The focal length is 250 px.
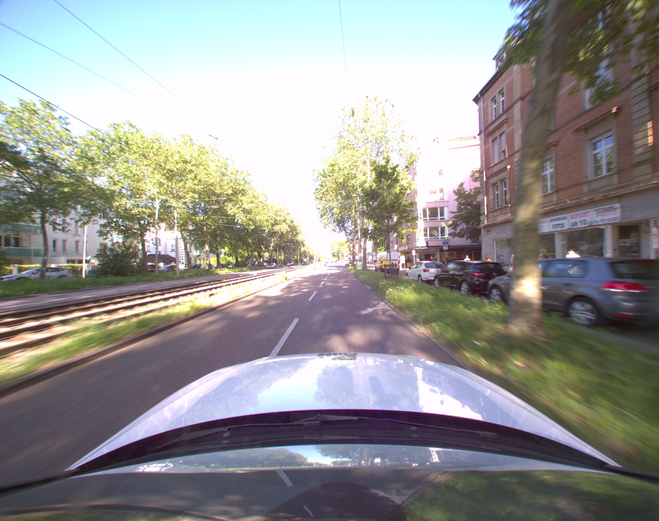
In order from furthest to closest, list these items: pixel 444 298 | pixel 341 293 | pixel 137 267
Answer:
pixel 137 267, pixel 341 293, pixel 444 298

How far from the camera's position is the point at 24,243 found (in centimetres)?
3165

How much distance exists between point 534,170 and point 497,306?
2665mm

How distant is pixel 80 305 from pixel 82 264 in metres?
38.6

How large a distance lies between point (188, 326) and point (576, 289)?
28.5 ft

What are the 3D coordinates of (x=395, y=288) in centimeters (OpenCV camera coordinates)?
(243, 115, 967)

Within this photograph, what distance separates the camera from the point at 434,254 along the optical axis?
4222 cm

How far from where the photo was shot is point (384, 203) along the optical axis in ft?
43.8

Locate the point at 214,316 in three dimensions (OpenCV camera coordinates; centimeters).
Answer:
(-339, 159, 697)

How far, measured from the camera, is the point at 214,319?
650 cm

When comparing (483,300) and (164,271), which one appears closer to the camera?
(483,300)

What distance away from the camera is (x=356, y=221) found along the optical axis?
3448 centimetres

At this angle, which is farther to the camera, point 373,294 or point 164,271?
point 164,271

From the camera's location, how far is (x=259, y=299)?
9.92 meters

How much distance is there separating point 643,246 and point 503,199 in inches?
343

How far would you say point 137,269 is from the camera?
25.9 m

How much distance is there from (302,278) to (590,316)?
60.3 ft

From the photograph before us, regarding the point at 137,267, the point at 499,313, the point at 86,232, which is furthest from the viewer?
the point at 86,232

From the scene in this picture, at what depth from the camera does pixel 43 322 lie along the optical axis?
23.2 ft

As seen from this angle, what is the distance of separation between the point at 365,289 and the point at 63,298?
50.1ft

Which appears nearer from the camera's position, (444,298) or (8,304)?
(444,298)

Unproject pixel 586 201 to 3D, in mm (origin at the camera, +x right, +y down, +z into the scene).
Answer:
(12821, -2868, 12534)

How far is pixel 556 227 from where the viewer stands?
14.5 m
